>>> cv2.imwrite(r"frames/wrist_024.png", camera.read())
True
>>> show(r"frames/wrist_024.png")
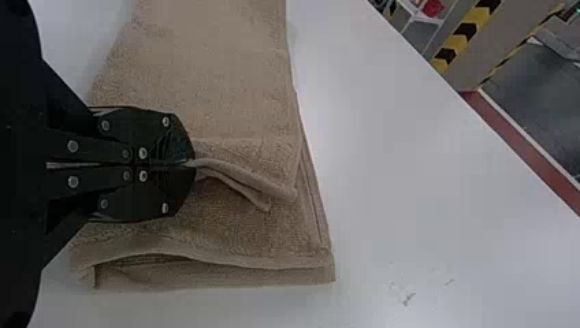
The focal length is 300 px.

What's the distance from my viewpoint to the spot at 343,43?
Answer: 0.464 meters
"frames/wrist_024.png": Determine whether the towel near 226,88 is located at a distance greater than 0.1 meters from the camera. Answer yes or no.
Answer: Yes
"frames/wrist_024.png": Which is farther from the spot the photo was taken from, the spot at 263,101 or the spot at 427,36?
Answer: The spot at 427,36
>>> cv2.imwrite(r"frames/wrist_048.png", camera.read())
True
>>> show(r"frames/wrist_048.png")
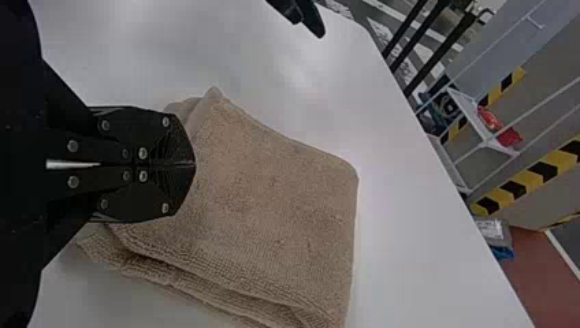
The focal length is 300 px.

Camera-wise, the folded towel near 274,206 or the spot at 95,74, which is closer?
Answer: The folded towel near 274,206
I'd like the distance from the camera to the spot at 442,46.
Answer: 2.036 meters
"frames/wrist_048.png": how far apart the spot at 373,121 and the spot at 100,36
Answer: 0.390 meters
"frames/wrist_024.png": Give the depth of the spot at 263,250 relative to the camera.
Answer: 0.209 meters
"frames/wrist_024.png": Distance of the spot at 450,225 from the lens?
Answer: 0.293 meters
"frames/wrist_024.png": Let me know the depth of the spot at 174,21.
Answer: 0.327 meters
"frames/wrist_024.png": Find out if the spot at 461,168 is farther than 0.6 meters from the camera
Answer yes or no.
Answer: No
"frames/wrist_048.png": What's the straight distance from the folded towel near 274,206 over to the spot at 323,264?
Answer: 0.062 meters
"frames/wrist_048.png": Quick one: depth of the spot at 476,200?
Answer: 2.059 meters
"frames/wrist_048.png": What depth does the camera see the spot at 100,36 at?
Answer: 0.335 meters
